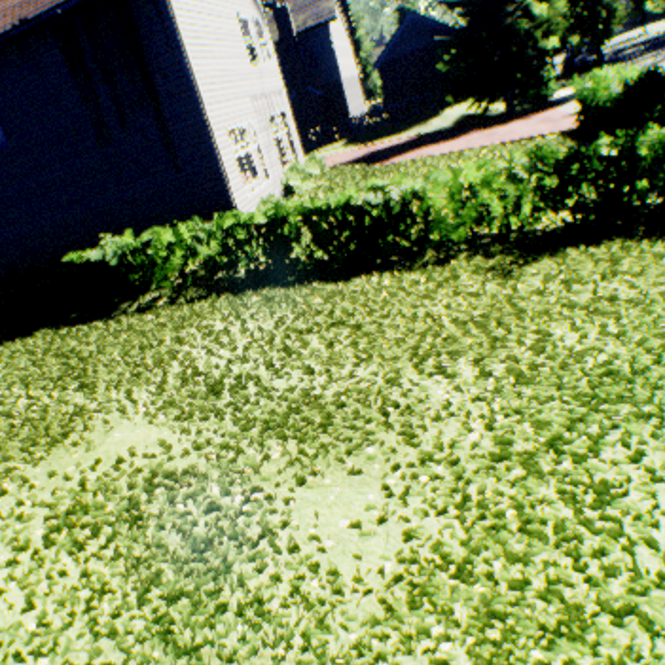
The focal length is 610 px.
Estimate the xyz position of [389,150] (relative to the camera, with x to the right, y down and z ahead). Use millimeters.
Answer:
(2549, -8932, 32060)

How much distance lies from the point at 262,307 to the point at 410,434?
5.85 metres

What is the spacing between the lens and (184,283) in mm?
13837

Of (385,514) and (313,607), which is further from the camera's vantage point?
(385,514)

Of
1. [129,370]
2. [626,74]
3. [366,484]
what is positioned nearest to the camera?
[366,484]

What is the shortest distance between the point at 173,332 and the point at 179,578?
23.2ft

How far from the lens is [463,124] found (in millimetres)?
36725

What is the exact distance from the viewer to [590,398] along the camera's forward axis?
682 centimetres

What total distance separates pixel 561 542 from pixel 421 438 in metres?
1.92

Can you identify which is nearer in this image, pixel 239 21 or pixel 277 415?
pixel 277 415

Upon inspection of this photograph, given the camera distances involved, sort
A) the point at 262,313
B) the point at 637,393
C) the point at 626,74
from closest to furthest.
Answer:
the point at 637,393, the point at 262,313, the point at 626,74

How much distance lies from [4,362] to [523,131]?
79.3 ft

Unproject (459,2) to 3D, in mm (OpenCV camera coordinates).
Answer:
(6081, -16591, 33922)

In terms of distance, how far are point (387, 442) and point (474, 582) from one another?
2.19m

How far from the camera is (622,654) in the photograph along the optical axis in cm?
389

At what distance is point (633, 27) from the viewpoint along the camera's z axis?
255 feet

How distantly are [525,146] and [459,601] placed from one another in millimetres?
21685

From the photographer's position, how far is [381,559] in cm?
490

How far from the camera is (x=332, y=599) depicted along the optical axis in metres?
4.54

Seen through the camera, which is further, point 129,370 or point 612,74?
point 612,74

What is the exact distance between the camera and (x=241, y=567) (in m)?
4.96

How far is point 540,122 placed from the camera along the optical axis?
99.1 feet

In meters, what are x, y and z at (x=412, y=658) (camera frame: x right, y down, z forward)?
(0.51, 2.19, 4.00)
